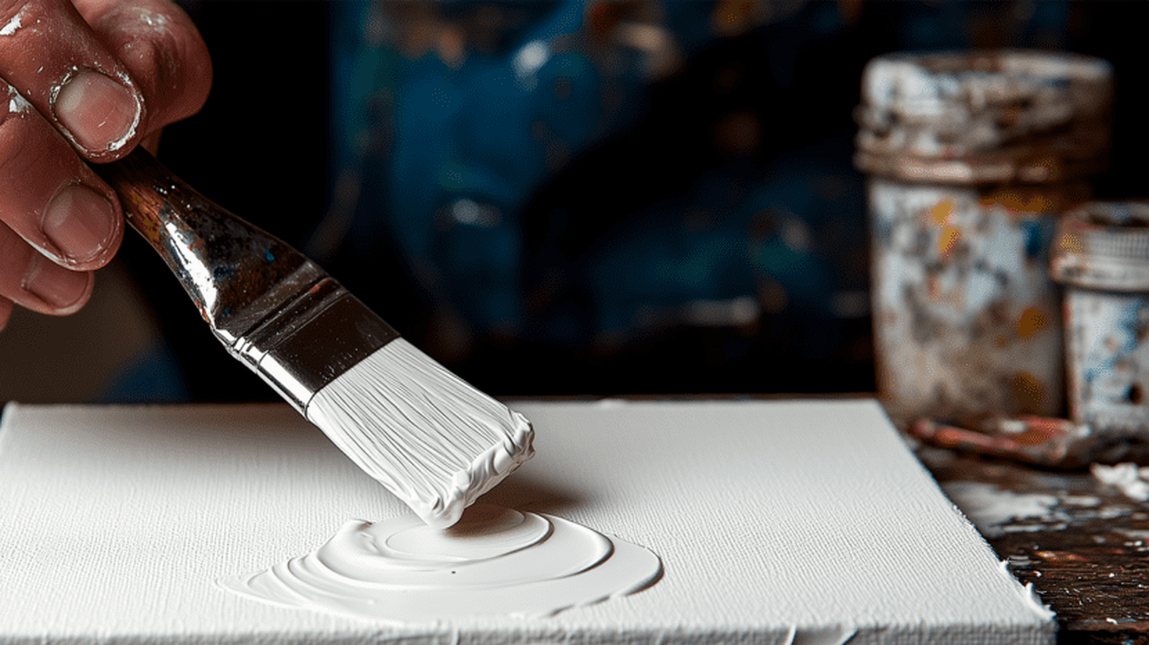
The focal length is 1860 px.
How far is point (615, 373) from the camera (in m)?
0.59
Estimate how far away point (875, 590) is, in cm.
33.2
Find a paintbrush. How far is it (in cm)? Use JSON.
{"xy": [327, 349], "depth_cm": 35.9}
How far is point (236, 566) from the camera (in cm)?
33.9
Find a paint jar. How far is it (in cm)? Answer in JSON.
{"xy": [975, 223], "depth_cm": 47.0}
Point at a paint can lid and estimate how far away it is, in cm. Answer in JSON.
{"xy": [983, 115], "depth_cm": 46.3}
